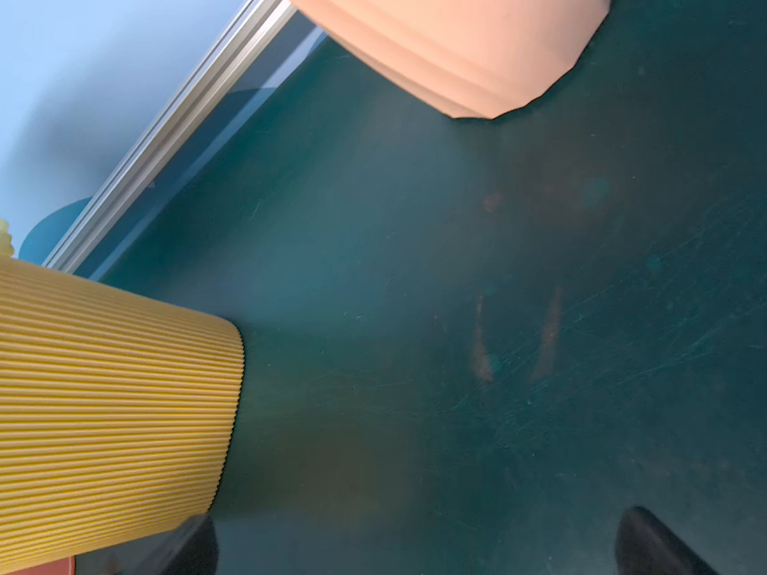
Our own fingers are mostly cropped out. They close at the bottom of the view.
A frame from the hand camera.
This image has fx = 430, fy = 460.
The peach flower pot at pixel (471, 20) lies ahead of the gripper tips, along the gripper axis, by 0.192 m.
Viewed through the wrist-mounted camera, the peach flower pot at pixel (471, 20) is displaced vertically from the gripper's boresight by 0.103 m up.
From the hand's current position, the peach flower pot at pixel (471, 20) is to the right.
